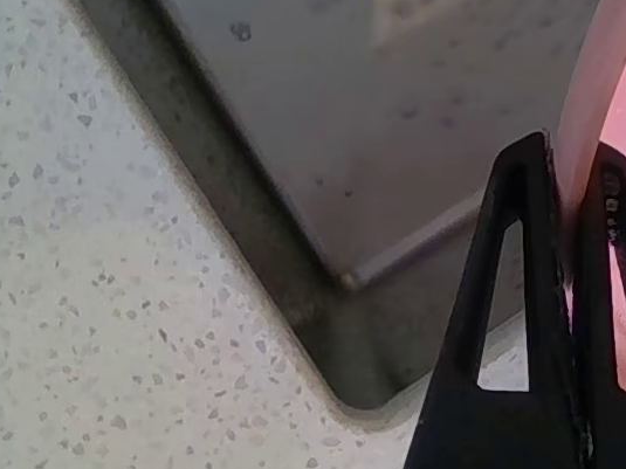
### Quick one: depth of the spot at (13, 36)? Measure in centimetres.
26.0

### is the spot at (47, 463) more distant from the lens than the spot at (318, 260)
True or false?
False

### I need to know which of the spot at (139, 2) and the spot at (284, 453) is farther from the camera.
spot at (139, 2)

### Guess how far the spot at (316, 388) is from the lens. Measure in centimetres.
26.3

